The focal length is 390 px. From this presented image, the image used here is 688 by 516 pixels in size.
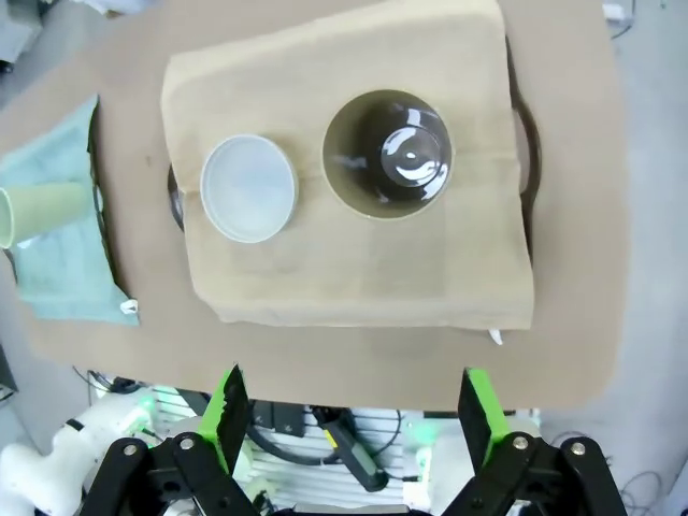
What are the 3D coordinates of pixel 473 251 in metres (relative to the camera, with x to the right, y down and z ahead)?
(0.126, -0.016, 0.383)

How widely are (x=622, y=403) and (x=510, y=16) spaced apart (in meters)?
1.220

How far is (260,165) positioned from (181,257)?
7.53 inches

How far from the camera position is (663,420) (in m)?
0.967

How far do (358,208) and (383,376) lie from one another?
27.7 centimetres

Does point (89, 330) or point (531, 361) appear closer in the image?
point (531, 361)

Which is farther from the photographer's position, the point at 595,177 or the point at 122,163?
the point at 122,163

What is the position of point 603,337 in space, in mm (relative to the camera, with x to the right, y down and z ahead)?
(294, 81, 380)

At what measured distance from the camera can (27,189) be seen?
41.4cm

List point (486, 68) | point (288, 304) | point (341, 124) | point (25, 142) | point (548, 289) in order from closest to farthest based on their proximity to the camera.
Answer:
point (341, 124) → point (486, 68) → point (548, 289) → point (288, 304) → point (25, 142)

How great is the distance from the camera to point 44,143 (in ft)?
1.680

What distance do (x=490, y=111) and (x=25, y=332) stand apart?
3.443 feet

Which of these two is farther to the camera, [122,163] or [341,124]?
[122,163]

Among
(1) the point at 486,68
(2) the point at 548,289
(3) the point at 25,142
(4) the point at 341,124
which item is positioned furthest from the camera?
(3) the point at 25,142

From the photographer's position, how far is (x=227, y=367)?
1.742ft

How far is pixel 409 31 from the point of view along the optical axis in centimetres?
34.3

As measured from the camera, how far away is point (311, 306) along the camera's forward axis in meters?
0.448

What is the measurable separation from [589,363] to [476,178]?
257 mm

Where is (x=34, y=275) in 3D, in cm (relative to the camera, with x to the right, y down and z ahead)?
(-64.8, 1.8, 61.9)

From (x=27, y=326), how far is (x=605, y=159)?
3.684 ft

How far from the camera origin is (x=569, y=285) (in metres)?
0.379

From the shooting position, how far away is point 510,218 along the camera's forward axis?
14.35 inches

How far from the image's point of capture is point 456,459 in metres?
0.556
